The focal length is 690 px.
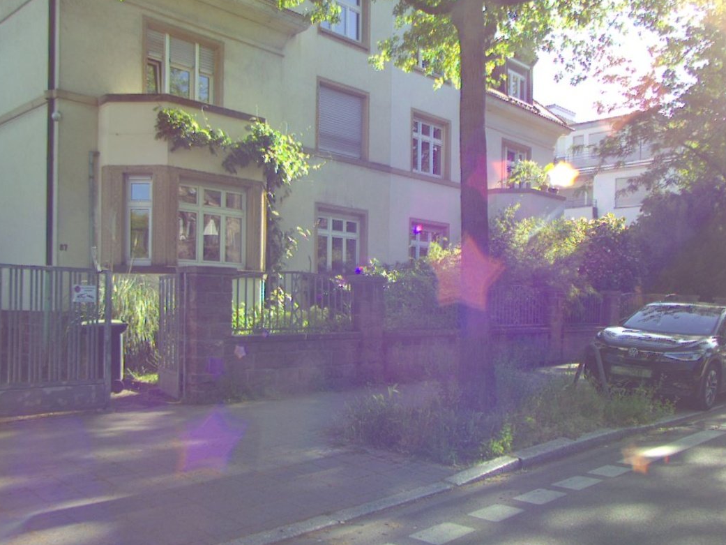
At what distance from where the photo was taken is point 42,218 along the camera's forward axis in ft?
42.8

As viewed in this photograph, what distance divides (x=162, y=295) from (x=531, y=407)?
5.37 metres

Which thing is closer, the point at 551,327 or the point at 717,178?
the point at 551,327

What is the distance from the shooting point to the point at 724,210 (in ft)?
93.0

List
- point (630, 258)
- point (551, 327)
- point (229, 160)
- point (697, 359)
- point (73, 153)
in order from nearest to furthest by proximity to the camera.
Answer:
point (697, 359) < point (73, 153) < point (229, 160) < point (551, 327) < point (630, 258)

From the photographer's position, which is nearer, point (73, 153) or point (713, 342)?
point (713, 342)

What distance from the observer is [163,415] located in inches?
308

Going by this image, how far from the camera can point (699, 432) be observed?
9.00 meters

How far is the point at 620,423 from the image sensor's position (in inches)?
347

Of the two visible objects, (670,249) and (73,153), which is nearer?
(73,153)

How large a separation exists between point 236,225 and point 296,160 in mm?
2003

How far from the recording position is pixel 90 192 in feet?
43.0

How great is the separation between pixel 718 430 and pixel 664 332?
2669mm

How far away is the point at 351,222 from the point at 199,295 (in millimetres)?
11102

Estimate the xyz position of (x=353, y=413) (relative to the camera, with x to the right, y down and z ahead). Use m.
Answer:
(-0.12, 1.52, 7.73)

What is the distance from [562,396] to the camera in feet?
30.0

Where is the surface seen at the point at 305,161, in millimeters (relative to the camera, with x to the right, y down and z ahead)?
(-1494, -2706, 17665)

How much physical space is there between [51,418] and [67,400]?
0.42 meters

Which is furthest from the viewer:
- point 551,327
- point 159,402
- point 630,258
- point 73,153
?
point 630,258

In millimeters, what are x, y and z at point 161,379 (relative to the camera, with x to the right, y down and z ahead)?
(-2998, 1536, 9975)

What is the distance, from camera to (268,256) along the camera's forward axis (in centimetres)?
1658

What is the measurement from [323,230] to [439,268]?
584 centimetres

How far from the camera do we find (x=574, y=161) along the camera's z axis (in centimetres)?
4375
